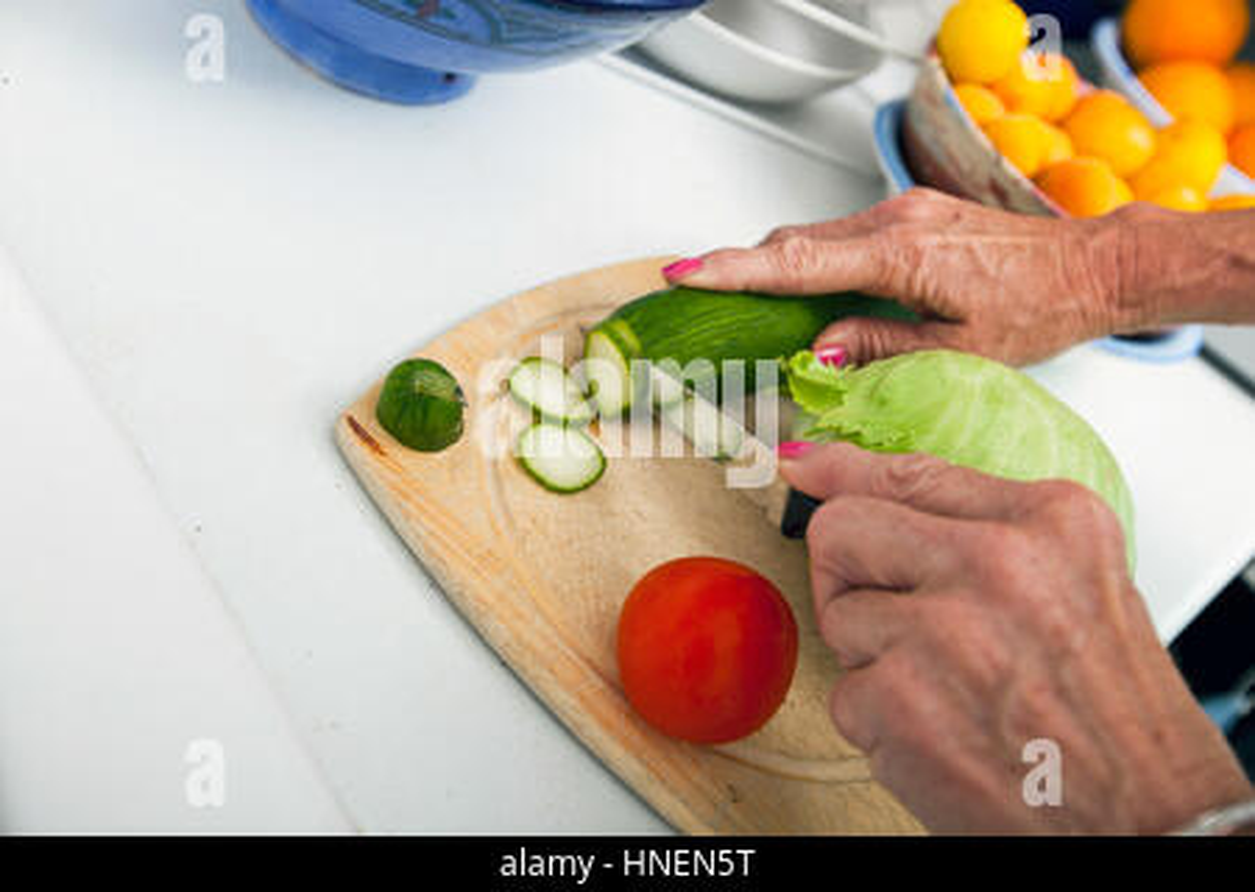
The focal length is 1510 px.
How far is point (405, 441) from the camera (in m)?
0.666
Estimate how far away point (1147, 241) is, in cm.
80.2
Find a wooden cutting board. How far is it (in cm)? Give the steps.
Location: (595, 567)
Endpoints: (422, 349), (818, 829)
Size in pixels = sqrt((818 - 422)^2 + (829 - 349)^2) = 622 px
True size: about 27.0 cm
Distance from the camera = focal length * true size / size in pixels = 1510 * 27.0 / 622 = 65.5 cm
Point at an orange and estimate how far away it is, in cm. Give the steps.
Location: (1086, 188)
Endpoints: (1038, 177), (1130, 196)
Size in pixels = sqrt((1130 - 1038)^2 + (196 - 177)^2) = 94 px
True size: about 5.3 cm
Distance from the camera = focal length * true size / size in pixels = 1510 * 5.3 / 94 = 85.1 cm
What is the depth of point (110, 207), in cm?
70.3
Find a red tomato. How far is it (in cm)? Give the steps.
Location: (706, 650)
Endpoints: (684, 558), (729, 740)
Size in pixels = sqrt((729 - 684)^2 + (740 - 558)^2) = 187 px
True size: about 7.5 cm
Distance from the camera = focal length * true size / size in pixels = 1510 * 7.5 / 187 = 60.6 cm
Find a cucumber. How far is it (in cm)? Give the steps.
Location: (709, 335)
Endpoints: (587, 358), (913, 313)
Size in pixels = sqrt((913 - 587)^2 + (358 - 313)^2) = 329 px
True size: about 16.1 cm
Distance from the camera = focal length * true size / size in pixels = 1510 * 16.1 / 329 = 73.9 cm
